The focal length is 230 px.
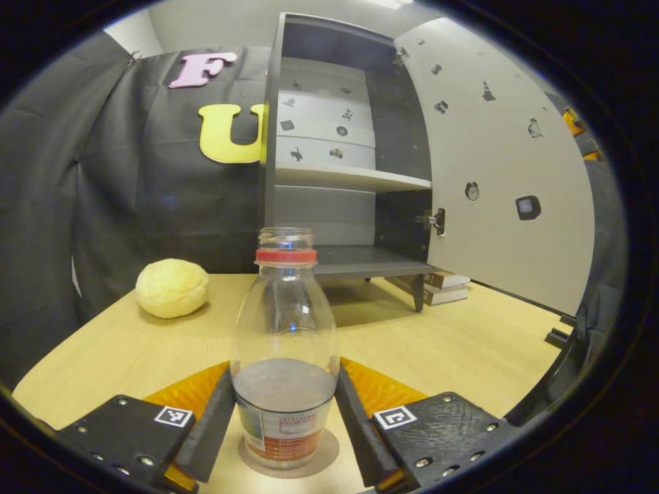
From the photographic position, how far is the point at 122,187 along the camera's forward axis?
21.62 inches

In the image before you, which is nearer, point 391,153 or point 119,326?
point 119,326

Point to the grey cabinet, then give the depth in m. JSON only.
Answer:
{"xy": [330, 171], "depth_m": 0.401}

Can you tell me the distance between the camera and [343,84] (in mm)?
671

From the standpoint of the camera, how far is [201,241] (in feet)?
2.357

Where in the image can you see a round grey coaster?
(330, 450)

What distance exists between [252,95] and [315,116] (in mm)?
368

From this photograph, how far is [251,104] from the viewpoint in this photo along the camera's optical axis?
0.728 metres

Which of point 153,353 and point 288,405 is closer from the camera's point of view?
point 288,405

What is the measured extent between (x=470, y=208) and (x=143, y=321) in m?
0.737

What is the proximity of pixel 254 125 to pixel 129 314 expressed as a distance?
0.853 metres

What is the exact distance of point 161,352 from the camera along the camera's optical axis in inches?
10.48

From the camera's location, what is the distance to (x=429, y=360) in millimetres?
337

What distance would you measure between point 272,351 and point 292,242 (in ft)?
0.202

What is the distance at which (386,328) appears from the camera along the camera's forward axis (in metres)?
0.465

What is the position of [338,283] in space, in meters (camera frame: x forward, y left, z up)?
(0.750, -0.032, -0.139)

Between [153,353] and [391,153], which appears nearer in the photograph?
[153,353]

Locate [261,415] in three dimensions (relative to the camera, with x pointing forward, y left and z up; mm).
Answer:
(88, 31, -106)

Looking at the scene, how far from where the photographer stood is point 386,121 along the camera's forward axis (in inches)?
25.19
